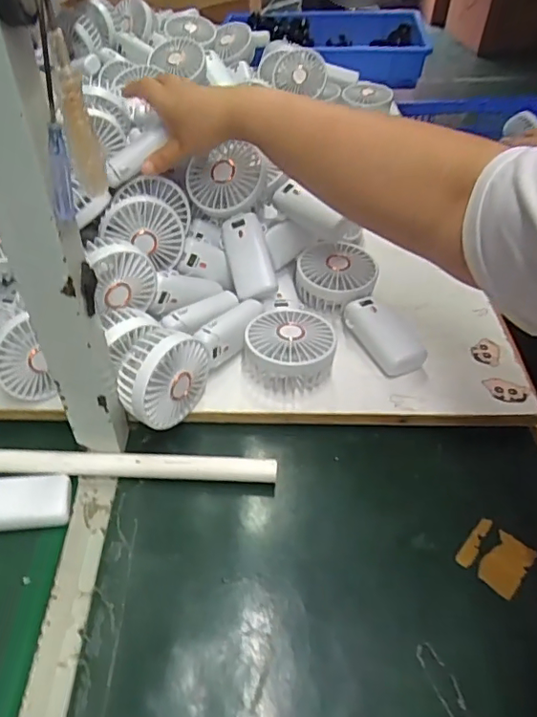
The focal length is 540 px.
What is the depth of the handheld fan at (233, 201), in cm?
59.7
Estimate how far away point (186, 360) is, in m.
0.495
